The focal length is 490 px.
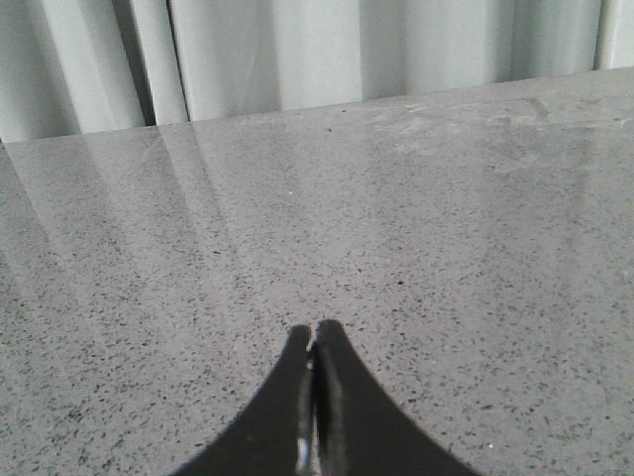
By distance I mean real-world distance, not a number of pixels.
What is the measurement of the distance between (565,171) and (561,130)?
0.324 feet

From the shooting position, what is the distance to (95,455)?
19.3 cm

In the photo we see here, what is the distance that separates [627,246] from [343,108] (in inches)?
15.89

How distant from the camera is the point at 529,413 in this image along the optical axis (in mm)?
186

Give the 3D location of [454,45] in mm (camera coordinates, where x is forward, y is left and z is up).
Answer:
(615, -176, 227)

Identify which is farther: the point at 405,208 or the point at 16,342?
the point at 405,208

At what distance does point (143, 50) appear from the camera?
60.2cm

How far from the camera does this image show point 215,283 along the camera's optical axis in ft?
0.960

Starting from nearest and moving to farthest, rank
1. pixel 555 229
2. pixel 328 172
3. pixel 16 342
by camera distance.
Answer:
pixel 16 342, pixel 555 229, pixel 328 172

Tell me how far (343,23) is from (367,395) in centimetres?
58.8

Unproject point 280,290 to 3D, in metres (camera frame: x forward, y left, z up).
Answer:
(0.277, 0.019, -0.036)

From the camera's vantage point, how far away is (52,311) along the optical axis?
28.6 centimetres

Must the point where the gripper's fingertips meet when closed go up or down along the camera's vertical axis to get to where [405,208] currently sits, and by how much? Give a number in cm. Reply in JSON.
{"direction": "up", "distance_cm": 4.5}

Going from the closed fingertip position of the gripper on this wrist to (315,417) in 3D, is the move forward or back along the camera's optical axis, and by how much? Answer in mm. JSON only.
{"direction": "back", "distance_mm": 20}

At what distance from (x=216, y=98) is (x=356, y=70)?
184mm

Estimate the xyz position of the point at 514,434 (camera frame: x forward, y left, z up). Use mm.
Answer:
(179, -73, -75)

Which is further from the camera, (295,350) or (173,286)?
(173,286)

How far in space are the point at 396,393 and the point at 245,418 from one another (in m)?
0.140

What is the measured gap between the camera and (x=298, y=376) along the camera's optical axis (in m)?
0.088

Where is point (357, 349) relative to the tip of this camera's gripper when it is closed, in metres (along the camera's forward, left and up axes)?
(0.111, -0.017, -0.025)

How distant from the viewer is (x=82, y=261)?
33.7cm

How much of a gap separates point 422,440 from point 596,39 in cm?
69.4

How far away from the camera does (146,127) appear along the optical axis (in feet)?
2.117

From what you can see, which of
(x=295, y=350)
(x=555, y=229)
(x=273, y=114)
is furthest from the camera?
(x=273, y=114)

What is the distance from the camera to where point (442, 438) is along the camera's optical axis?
0.594 feet

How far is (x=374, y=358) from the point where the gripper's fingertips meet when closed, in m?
0.111

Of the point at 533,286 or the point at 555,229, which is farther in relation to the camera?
the point at 555,229
